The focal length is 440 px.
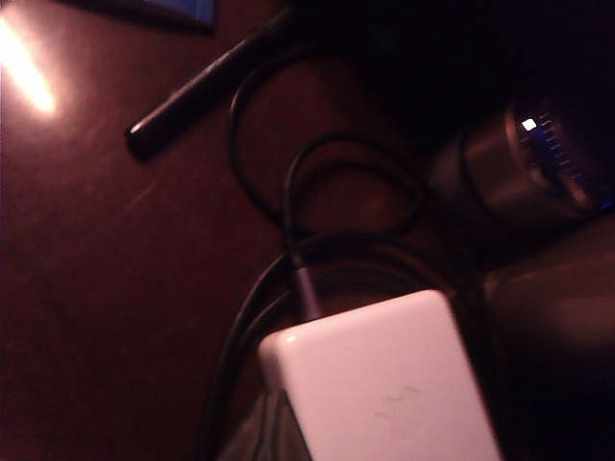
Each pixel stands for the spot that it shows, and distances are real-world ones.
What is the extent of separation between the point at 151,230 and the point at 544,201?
0.534ft

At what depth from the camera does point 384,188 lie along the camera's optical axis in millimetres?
222

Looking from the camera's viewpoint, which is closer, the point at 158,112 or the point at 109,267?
the point at 109,267

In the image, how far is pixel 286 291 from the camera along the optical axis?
0.178 m

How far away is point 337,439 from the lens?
0.142 m

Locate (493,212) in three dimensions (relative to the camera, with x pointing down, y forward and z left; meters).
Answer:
(-0.008, 0.206, -0.085)

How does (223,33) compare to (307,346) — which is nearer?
(307,346)

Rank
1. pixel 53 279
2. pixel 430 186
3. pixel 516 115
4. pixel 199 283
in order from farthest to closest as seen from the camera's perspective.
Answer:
pixel 430 186
pixel 516 115
pixel 199 283
pixel 53 279

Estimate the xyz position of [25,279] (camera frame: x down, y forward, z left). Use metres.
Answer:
(0.016, 0.142, 0.093)

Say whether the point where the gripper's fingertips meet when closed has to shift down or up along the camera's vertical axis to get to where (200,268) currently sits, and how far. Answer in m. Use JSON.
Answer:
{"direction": "up", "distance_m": 0.022}

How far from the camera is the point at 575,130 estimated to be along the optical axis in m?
0.190

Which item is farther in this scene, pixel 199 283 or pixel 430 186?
pixel 430 186

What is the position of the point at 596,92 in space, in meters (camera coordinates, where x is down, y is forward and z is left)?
(-0.062, 0.198, -0.128)

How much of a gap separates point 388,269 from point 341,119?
80 mm

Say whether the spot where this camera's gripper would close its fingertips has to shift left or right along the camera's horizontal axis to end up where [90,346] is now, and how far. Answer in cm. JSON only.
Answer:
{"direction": "left", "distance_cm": 6.4}

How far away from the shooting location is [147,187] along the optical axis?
0.555 ft

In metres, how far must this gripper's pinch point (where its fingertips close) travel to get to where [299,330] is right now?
0.054

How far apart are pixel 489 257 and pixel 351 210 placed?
0.075m

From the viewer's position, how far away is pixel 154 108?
17.8 centimetres

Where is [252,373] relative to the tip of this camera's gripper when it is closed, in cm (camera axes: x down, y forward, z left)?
(1.6, 6.6, 1.4)

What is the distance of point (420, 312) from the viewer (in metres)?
0.172

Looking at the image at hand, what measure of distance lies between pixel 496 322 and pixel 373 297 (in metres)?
0.063

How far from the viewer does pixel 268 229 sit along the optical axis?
0.611 ft

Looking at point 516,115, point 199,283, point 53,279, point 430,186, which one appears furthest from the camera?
point 430,186

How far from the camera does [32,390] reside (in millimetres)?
133

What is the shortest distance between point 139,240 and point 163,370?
0.047 m

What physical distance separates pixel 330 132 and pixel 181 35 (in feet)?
0.265
